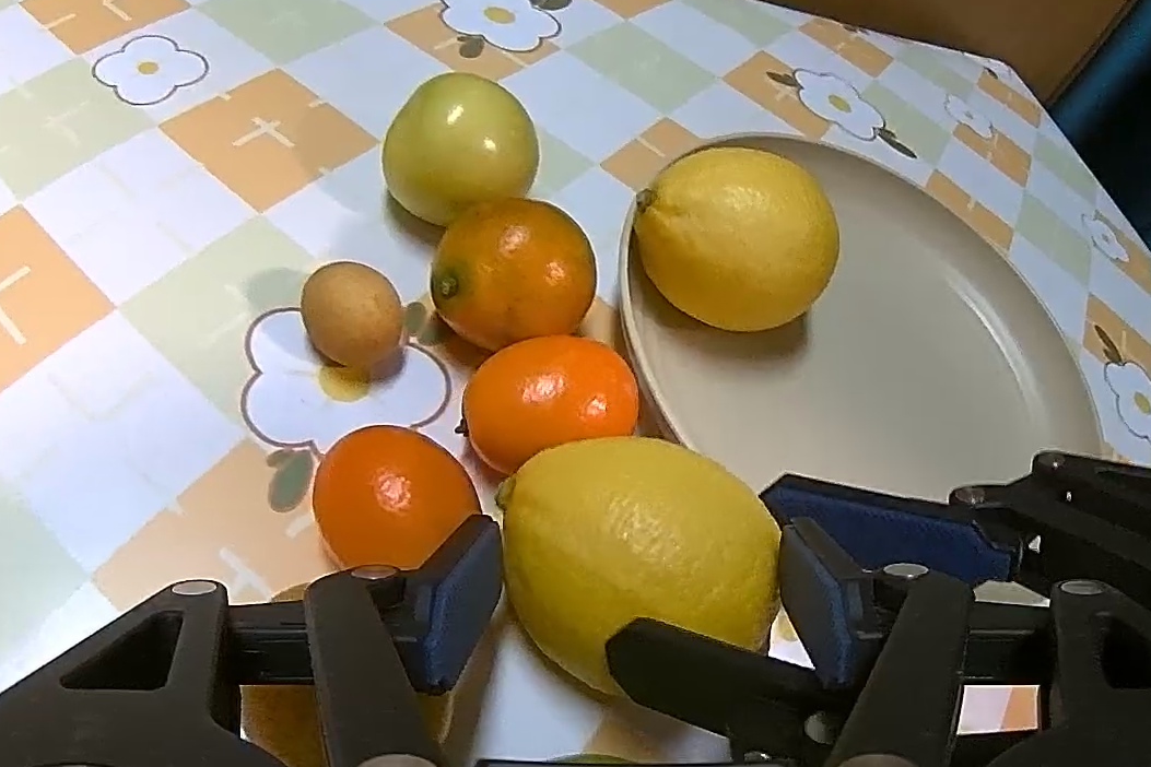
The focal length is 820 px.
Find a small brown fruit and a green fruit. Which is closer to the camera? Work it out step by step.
Small brown fruit: at (349, 306), depth: about 19.4 cm
Green fruit: at (465, 143), depth: about 22.1 cm
Comparison: 19.4 < 22.1
Closer to the camera: small brown fruit
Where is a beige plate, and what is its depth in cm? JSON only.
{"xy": [926, 375], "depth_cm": 28.5}
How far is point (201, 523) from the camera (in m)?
0.166
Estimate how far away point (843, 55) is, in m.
0.447
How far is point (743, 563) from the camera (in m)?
0.148
